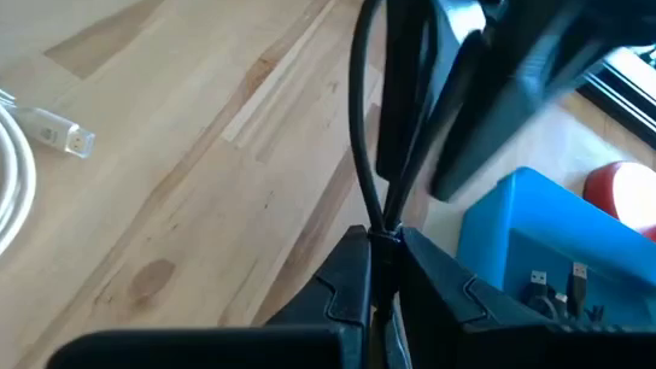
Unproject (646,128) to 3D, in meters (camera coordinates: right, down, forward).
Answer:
(0.433, -0.076, 0.499)

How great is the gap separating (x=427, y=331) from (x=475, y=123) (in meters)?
0.055

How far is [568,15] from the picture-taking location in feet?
0.309

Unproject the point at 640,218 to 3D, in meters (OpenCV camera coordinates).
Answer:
(0.334, 0.037, 0.395)

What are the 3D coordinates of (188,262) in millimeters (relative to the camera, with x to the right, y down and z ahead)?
(-89, 50, 257)

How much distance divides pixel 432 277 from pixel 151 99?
274 mm

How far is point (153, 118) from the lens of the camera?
0.285m

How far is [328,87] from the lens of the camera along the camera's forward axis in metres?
0.353

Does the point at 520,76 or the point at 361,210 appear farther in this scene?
the point at 361,210

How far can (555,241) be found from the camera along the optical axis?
36.1 centimetres

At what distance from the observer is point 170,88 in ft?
0.979

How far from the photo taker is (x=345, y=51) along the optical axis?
14.84 inches

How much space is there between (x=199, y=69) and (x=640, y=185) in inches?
18.72

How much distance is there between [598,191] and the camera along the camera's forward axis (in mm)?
411

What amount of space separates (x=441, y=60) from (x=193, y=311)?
0.212 meters

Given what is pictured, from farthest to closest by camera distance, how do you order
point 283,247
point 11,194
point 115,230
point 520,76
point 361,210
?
1. point 361,210
2. point 283,247
3. point 115,230
4. point 11,194
5. point 520,76

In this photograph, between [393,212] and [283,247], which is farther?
[283,247]

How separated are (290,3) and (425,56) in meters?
0.308

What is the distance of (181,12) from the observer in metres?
0.328

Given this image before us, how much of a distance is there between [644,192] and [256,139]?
42.7 centimetres

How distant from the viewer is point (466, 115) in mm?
101

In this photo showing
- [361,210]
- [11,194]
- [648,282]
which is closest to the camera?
[11,194]

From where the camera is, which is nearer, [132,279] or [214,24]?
[132,279]
